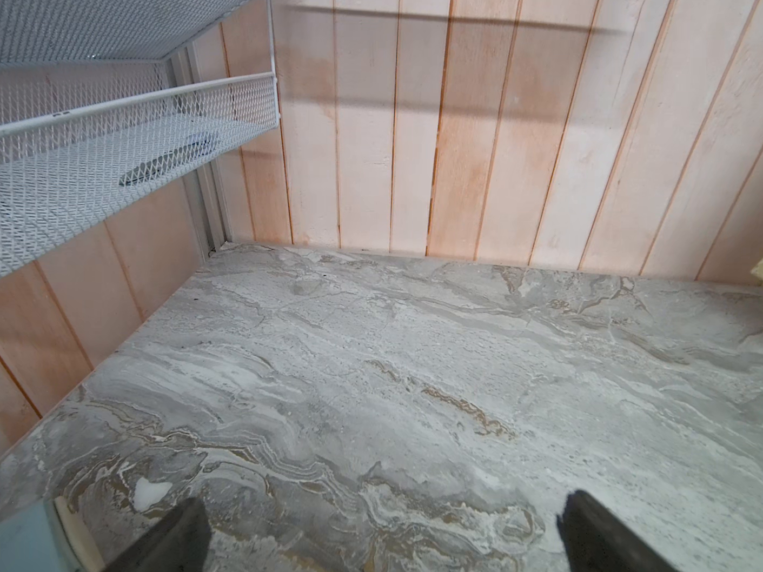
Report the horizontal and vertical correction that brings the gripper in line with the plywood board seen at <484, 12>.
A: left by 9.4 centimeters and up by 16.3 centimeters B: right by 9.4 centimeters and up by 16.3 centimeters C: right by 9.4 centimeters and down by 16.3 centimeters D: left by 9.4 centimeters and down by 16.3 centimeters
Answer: B
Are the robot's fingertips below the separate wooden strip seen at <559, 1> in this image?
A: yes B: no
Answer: A
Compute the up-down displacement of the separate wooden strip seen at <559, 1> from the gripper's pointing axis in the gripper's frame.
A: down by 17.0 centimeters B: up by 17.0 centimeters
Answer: B
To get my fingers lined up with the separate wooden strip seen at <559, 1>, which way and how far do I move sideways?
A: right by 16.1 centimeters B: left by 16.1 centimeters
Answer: A
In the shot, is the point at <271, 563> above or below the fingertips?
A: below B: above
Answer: A
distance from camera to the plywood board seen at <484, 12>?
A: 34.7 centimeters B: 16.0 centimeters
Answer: A
